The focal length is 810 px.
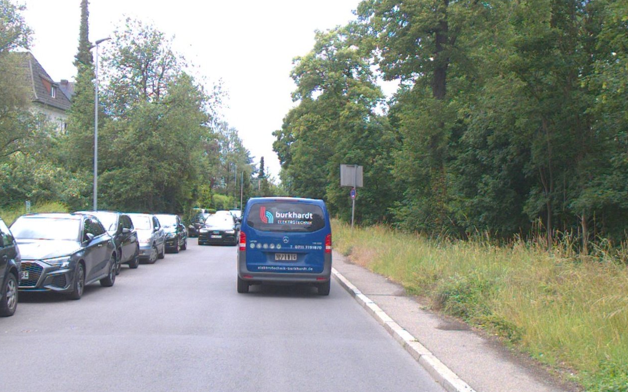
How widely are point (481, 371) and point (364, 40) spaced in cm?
2075

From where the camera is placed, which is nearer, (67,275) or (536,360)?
(536,360)

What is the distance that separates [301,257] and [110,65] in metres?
39.2

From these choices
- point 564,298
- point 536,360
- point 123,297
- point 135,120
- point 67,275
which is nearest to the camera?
point 536,360

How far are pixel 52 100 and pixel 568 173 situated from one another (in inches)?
1830

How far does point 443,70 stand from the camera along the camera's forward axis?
2831cm

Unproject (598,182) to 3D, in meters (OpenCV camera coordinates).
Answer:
(10.27, -0.44, 29.62)

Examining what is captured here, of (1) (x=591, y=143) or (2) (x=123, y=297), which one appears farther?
(1) (x=591, y=143)

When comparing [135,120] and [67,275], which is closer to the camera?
[67,275]

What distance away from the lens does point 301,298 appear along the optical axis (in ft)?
51.3

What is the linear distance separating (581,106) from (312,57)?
3067cm

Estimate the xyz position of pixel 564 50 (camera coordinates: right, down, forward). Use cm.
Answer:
(957, -529, 3136)

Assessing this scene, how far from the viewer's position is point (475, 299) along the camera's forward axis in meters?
12.4

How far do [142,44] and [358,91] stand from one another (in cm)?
1545

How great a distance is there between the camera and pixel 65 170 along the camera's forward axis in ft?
171

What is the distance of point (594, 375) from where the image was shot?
295 inches

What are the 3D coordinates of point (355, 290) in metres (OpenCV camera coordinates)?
(0.84, 1.82, 16.34)

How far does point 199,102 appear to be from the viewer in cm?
5394

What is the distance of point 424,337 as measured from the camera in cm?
1009

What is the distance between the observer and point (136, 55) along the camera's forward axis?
2028 inches

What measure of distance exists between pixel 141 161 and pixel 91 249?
127 feet

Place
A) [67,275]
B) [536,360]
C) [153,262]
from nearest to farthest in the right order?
[536,360], [67,275], [153,262]

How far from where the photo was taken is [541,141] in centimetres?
3048
